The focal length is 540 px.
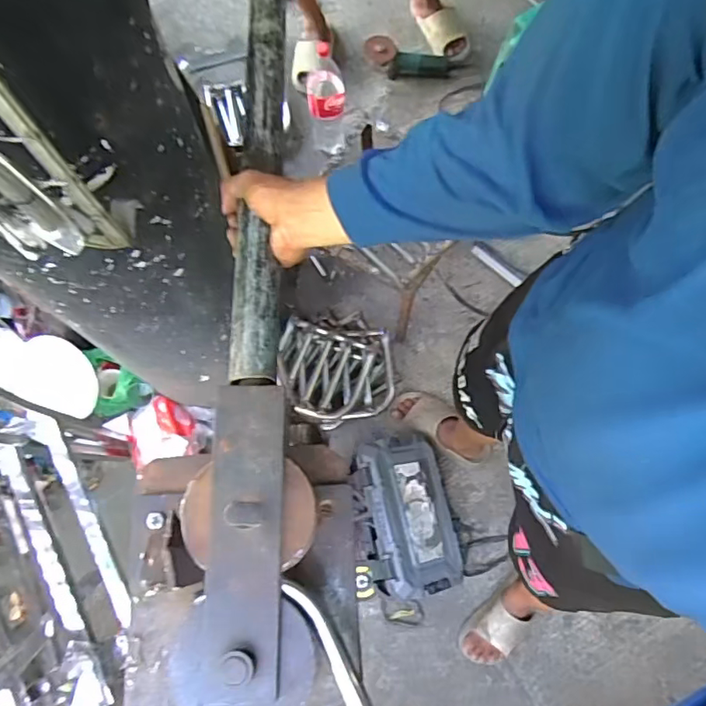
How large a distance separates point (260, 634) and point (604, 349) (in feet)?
1.201

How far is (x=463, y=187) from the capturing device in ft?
1.466

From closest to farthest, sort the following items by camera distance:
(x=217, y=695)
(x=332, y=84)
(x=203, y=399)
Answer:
(x=217, y=695) → (x=203, y=399) → (x=332, y=84)

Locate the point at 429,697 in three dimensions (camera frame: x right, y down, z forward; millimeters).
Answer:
(189, 857, 1247)

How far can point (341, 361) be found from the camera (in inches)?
56.19

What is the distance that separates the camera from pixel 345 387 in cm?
146.9

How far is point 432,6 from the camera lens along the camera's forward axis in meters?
1.845

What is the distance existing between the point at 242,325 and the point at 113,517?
1.062 metres

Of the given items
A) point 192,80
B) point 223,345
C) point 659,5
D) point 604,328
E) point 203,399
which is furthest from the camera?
point 192,80

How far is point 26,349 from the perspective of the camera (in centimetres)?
138.9

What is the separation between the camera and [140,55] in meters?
0.656

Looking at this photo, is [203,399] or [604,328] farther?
[203,399]

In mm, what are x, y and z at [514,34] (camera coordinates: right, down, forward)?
(436, -839, 1543)

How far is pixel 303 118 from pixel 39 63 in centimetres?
133.1

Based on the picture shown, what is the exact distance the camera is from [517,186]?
1.374 ft

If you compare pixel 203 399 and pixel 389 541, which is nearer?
pixel 389 541

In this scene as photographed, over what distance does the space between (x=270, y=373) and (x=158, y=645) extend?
290 millimetres

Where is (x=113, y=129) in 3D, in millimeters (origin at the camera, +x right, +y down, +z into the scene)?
(-267, -246, 657)

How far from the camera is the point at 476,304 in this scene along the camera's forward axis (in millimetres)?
1581

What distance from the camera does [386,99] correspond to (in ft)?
5.947

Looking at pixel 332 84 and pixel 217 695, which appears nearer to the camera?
pixel 217 695

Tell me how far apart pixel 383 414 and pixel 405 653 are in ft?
2.008

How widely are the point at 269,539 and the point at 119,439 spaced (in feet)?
3.118
